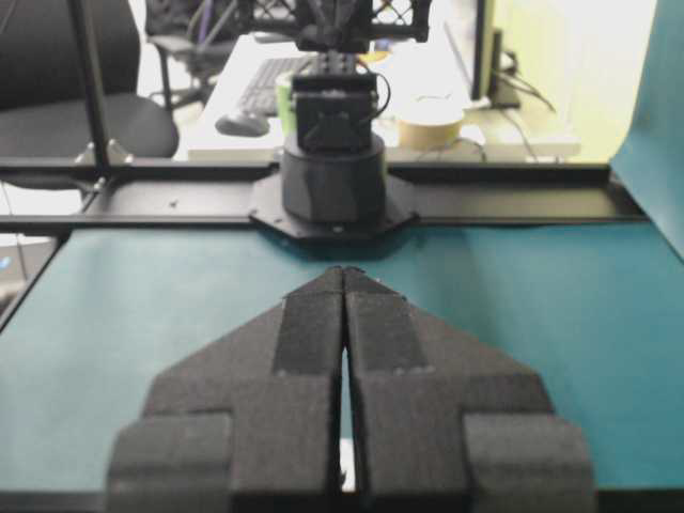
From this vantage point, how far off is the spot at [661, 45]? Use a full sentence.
The picture puts the spot at [661, 45] at a depth of 0.656 m.

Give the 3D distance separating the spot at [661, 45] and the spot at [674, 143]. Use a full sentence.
The 3D distance between the spot at [661, 45] and the spot at [674, 143] comes to 0.096 m.

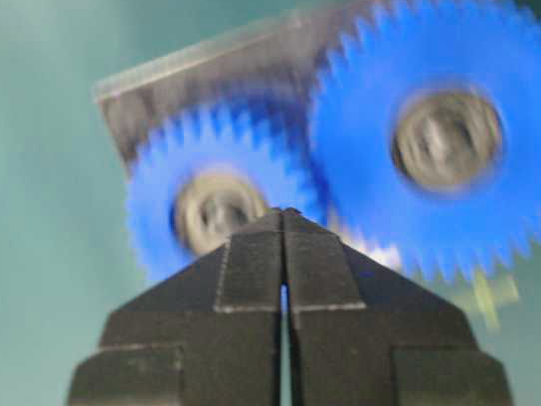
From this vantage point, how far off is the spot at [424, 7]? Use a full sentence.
The picture puts the spot at [424, 7] at a depth of 0.182 m.

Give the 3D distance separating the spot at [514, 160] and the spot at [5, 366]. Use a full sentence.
The 3D distance between the spot at [514, 160] and the spot at [5, 366] comes to 0.243 m.

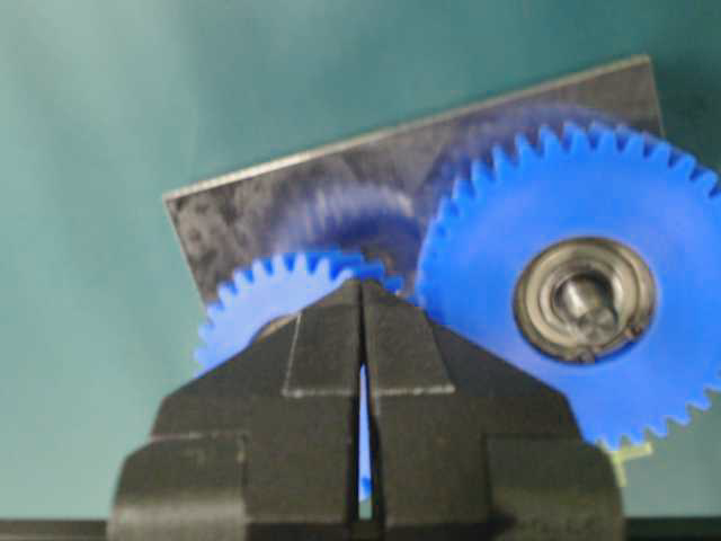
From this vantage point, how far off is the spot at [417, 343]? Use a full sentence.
The picture puts the spot at [417, 343] at a depth of 0.114 m.

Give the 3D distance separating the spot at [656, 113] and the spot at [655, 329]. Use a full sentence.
The 3D distance between the spot at [656, 113] and the spot at [655, 329] comes to 0.064 m.

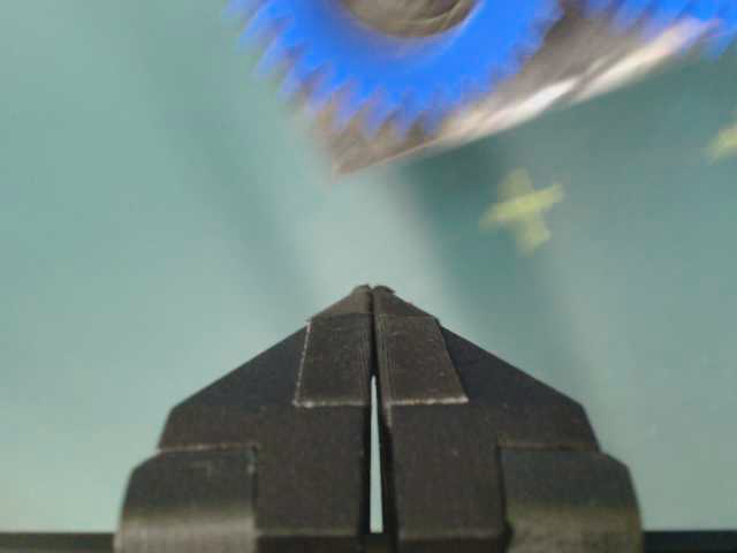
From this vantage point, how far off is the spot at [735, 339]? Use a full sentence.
The picture puts the spot at [735, 339] at a depth of 0.251 m.

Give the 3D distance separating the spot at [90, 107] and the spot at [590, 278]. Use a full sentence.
The 3D distance between the spot at [90, 107] and the spot at [590, 278] comes to 0.169 m.

